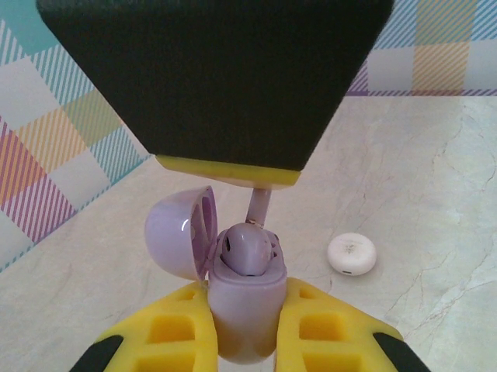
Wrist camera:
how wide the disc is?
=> 49mm
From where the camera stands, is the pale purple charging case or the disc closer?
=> The pale purple charging case
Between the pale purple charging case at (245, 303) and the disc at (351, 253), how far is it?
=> 270mm
